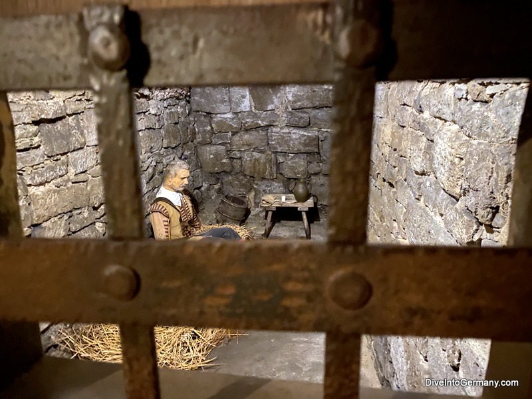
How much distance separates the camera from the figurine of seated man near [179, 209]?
Around 4.173 m
